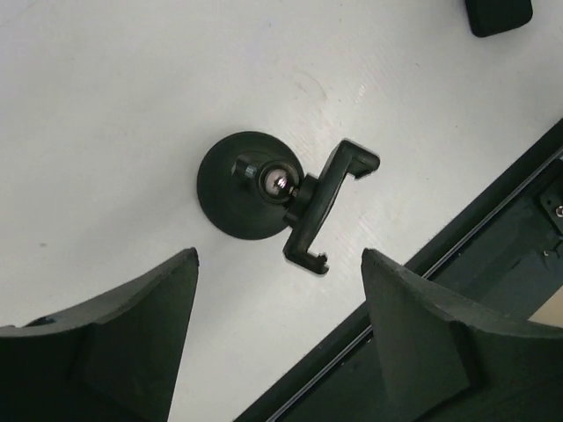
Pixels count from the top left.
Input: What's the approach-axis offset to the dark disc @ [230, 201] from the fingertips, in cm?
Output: 15.3
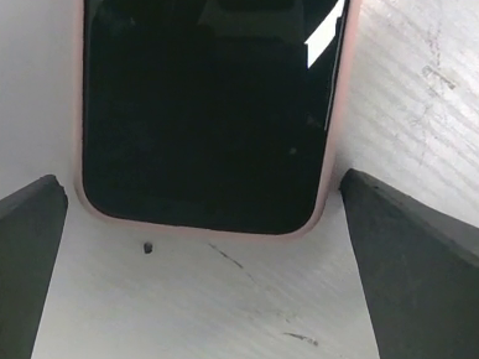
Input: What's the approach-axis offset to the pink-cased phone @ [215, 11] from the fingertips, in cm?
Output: 2.5
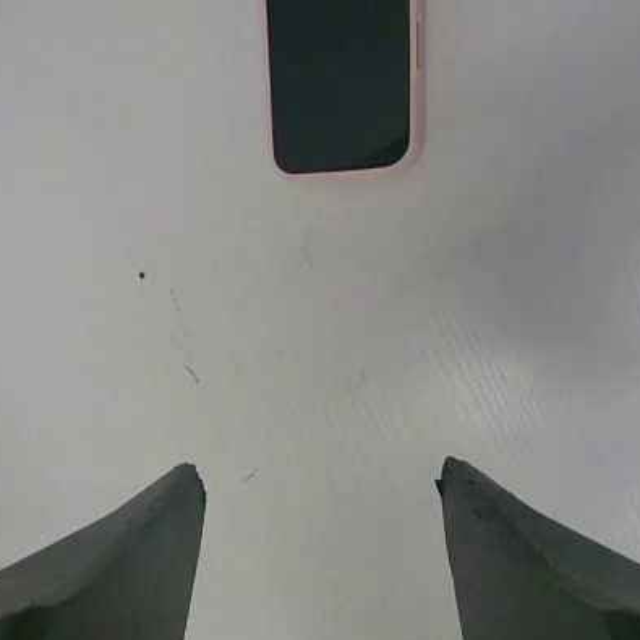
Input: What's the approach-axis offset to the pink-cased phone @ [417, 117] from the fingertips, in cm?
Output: 19.4
